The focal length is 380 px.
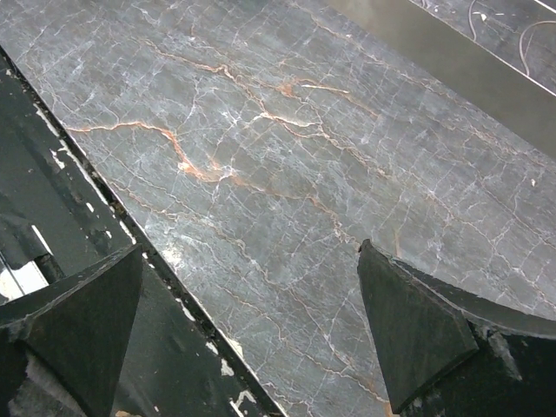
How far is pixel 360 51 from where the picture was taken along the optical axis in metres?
0.289

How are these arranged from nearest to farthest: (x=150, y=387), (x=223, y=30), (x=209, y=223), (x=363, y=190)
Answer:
(x=150, y=387), (x=209, y=223), (x=363, y=190), (x=223, y=30)

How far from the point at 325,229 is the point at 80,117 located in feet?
0.549

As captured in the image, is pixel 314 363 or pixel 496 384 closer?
pixel 496 384

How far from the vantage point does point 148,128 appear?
0.233 m

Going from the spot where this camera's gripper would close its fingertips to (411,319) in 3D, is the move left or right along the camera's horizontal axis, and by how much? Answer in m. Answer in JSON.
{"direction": "right", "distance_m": 0.046}

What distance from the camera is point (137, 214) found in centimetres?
21.0

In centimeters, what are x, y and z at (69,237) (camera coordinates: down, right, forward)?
(1.6, -11.4, 19.6)

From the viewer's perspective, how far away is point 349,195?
238 millimetres

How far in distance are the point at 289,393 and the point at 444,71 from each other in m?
0.193

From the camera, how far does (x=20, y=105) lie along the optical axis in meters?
0.223

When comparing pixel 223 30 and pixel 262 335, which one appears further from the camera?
pixel 223 30

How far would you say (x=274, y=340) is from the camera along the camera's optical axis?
7.69 inches

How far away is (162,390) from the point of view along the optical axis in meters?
0.176

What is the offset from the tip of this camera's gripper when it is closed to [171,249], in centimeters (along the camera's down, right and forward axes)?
(0.6, -4.8, 5.6)

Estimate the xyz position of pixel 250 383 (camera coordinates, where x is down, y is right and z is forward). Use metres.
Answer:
(0.087, -0.014, 0.186)

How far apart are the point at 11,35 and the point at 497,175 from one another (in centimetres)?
34.5

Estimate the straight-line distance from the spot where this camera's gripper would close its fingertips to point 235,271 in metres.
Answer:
0.061

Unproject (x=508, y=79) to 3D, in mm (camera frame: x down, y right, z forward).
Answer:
(-66, 117, 198)

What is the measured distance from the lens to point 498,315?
8.1 cm

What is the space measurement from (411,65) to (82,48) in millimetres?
240

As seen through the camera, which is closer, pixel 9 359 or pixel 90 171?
pixel 9 359

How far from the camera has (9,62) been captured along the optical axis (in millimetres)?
237

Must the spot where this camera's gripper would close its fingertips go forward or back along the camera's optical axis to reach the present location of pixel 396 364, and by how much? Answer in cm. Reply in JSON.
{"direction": "back", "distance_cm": 3.7}

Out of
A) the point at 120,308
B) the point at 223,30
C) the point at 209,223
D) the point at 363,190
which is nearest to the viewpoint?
the point at 120,308

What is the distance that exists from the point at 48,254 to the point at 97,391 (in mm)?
118

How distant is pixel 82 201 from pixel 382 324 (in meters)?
0.172
